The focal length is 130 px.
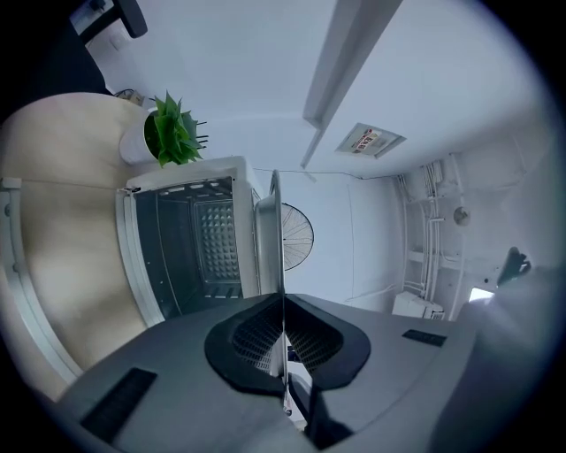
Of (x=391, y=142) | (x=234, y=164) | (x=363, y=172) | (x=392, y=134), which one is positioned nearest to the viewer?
(x=234, y=164)

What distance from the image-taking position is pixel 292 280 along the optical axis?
1.628 metres

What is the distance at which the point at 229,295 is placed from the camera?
391 millimetres

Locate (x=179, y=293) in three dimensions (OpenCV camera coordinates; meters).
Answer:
(-0.284, 0.187, 0.289)

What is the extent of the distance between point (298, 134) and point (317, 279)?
166.3cm

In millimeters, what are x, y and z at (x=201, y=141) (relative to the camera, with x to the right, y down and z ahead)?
(-770, -788, 1010)

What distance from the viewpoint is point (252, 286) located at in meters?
0.178

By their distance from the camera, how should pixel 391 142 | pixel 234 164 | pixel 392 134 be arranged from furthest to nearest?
pixel 391 142
pixel 392 134
pixel 234 164

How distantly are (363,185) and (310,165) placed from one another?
0.917 metres

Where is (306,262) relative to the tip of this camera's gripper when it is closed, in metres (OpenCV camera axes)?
(0.280, 0.418, 1.542)

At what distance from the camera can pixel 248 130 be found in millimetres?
978

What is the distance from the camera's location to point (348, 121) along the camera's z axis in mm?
759

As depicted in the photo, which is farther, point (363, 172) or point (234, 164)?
point (363, 172)

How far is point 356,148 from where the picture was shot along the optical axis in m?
1.147

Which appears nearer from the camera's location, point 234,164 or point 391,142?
point 234,164

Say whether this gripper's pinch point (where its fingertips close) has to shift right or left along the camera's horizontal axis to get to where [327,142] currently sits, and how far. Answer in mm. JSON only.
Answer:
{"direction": "right", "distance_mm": 375}

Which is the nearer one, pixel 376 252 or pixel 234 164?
pixel 234 164

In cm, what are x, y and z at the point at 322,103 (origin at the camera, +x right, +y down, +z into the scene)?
(28.6, -90.1, 76.7)

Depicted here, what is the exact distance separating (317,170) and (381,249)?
1.491 metres

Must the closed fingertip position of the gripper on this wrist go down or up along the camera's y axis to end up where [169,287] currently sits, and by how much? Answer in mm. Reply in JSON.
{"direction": "down", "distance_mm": 105}

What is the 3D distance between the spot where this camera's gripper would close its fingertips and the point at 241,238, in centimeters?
10.4

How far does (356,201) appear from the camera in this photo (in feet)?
5.695

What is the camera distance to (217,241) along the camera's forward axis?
43.5 centimetres

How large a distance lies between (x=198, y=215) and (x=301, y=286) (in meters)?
1.566

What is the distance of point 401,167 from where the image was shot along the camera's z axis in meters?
1.387

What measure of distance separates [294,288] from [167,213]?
1654 millimetres

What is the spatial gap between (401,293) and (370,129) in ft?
7.528
